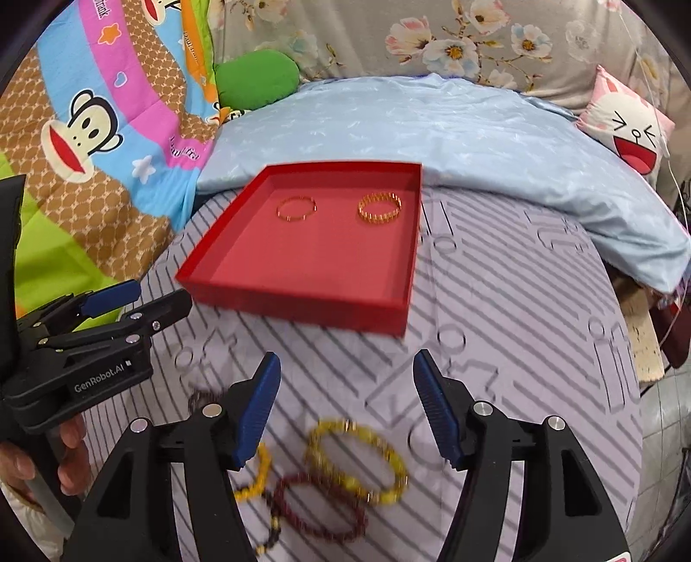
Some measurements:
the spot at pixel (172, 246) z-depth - 0.370 metres
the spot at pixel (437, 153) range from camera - 0.369 metres
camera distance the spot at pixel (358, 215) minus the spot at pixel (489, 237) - 0.053 metres
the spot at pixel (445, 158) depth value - 0.358 metres
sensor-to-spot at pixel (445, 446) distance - 0.070 metres
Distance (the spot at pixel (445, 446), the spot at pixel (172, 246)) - 0.455 metres
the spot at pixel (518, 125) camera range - 0.483 metres
